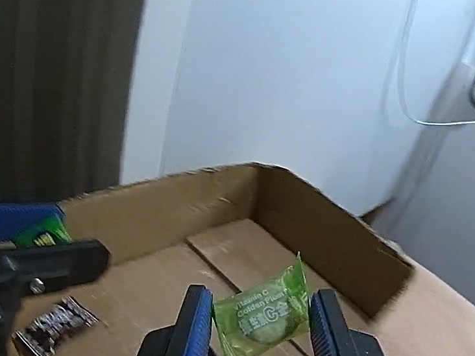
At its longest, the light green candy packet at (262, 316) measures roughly 3.2 centimeters.
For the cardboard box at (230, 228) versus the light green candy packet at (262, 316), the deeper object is the cardboard box.
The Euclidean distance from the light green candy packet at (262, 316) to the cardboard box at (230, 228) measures 22.4 centimeters.
